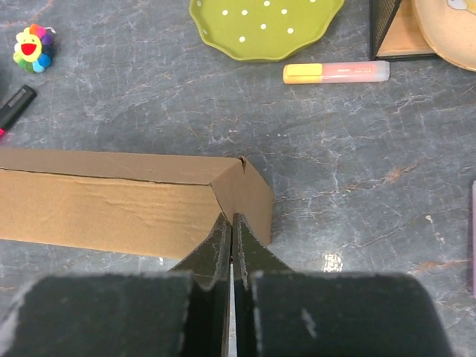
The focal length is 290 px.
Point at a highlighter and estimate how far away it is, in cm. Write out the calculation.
Location: (374, 71)
Opposite edges: (282, 75), (389, 71)
Apparent size = sqrt((389 - 282)^2 + (75 - 71)^2) = 107 px
Actual size: about 11.8 cm
Distance = focal length * actual size / apparent size = 290 * 11.8 / 107 = 32.0 cm
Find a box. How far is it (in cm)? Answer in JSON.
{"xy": [397, 40], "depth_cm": 32.3}
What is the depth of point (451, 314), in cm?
29.0
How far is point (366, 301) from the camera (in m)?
0.032
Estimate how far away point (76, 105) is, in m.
0.420
